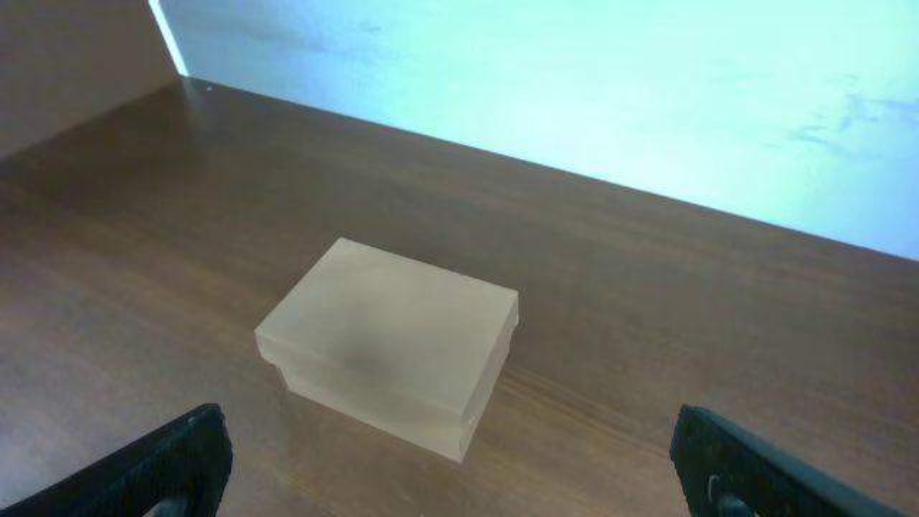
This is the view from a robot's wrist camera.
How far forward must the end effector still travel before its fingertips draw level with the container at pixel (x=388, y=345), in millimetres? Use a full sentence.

Along the tool axis, the container at pixel (x=388, y=345) sits beyond the tool tip by 253 mm.

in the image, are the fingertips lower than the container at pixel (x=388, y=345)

Yes.

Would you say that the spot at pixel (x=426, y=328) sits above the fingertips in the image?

Yes.

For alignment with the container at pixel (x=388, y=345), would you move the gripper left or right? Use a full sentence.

Relative to the end effector, the container at pixel (x=388, y=345) falls on the left.

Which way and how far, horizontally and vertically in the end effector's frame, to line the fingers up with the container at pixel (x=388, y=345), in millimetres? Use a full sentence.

Aligning the claw with the container at pixel (x=388, y=345) in the end effector's frame takes 58 mm to the left and 159 mm down.

